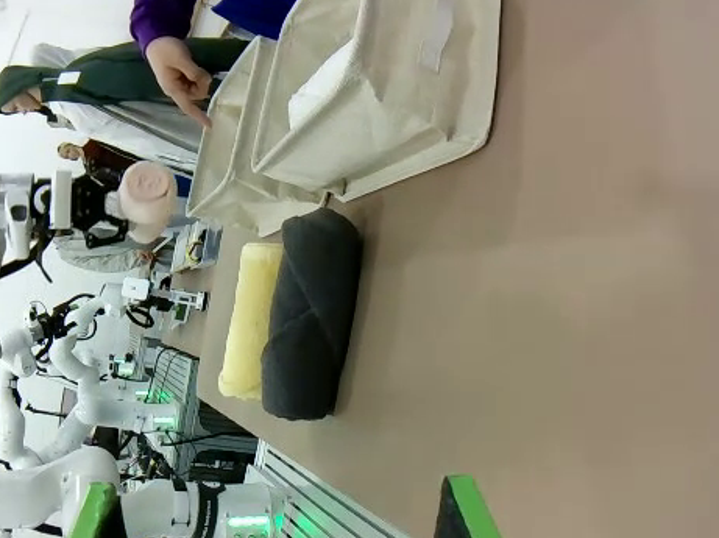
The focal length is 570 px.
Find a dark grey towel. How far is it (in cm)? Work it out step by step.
Position in the image: (314, 295)
Endpoints: (295, 418), (328, 209)
Span in pixels = √((328 − 295)² + (418 − 209)²) = 212 px
Physical span ≈ 21.7 cm
Distance from the camera = focal length × physical span / span in pixels = 570 × 21.7 / 212 = 58.3 cm
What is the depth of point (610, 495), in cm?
27.3
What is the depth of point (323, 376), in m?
0.579
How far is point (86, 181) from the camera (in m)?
0.736
